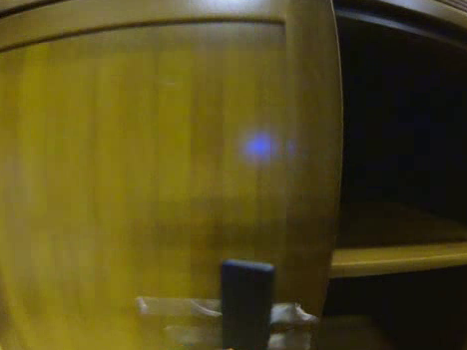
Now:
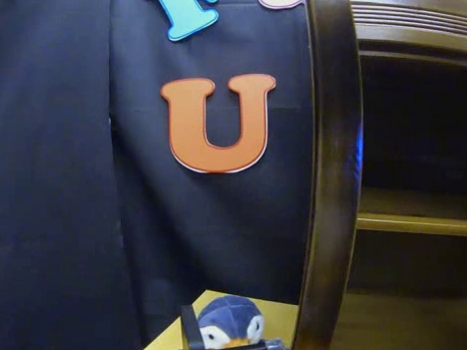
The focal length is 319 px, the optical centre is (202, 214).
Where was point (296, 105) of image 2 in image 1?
hidden
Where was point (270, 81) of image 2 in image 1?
hidden
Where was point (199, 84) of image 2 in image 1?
out of view
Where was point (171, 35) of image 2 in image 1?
out of view
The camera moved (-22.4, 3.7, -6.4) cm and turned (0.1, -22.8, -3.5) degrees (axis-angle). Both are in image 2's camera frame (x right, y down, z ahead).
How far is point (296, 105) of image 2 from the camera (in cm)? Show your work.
Match in image 1: hidden, so can't triangulate
Depth ~ 75.1 cm
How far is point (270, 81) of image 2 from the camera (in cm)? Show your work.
Match in image 1: hidden, so can't triangulate
Depth ~ 74.9 cm
